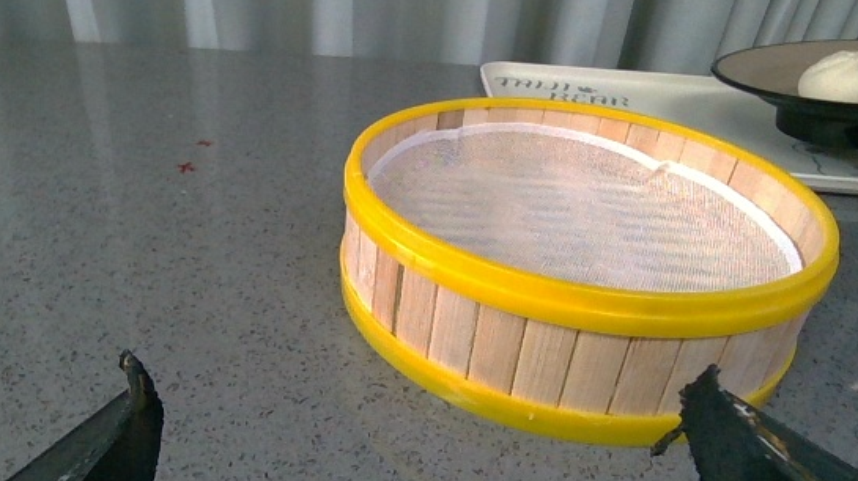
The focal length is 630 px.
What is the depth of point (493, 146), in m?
0.39
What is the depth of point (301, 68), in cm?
69.9
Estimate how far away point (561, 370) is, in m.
0.22
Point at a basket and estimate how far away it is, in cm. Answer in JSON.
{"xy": [536, 351], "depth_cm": 22.3}
